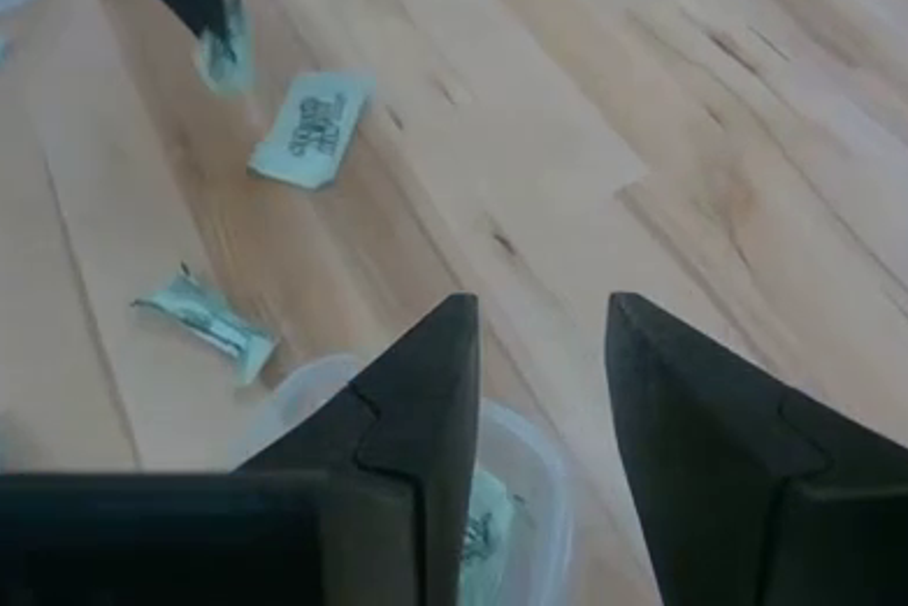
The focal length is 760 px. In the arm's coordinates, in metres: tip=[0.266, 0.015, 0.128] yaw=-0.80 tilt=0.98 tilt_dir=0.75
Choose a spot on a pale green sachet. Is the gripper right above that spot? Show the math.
Pale green sachet: pixel (186, 300)
Going straight down, the gripper lands at: (485, 536)
Offset right in the picture: about -0.106 m
Offset up in the picture: about 0.075 m
Picture right, in the arm's axes = (cos(yaw), sin(yaw)) = (cos(-0.80), sin(-0.80)) = (0.697, -0.717)
Picture up, in the arm's axes = (-sin(yaw), cos(yaw)) = (0.717, 0.697)
Move = offset right * picture right + offset up * picture up = -0.106 * (0.697, -0.717) + 0.075 * (0.717, 0.697) = (-0.020, 0.128) m
New position = tip + move = (0.266, 0.015) + (-0.020, 0.128) = (0.246, 0.143) m
Distance to move = sqrt((-0.020)^2 + 0.128^2) = 0.130 m
Lined up (within 0.02 m)? 0.130 >= 0.02, so no
